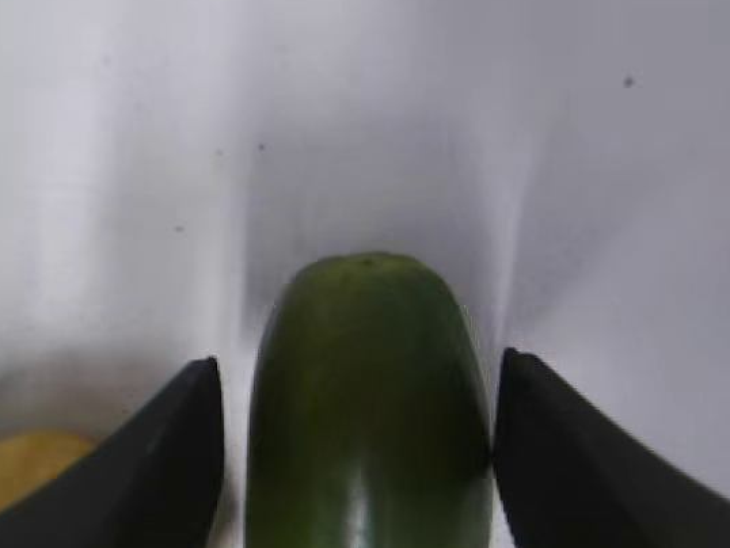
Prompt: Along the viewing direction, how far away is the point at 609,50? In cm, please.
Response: 12.3 cm

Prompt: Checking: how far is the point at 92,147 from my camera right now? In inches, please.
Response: 5.4 in

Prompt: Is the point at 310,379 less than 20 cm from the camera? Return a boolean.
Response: true

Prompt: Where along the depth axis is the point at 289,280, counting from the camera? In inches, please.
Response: 5.5 in

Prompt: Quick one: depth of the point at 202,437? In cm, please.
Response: 10.5 cm

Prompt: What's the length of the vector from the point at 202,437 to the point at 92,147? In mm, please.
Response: 67 mm

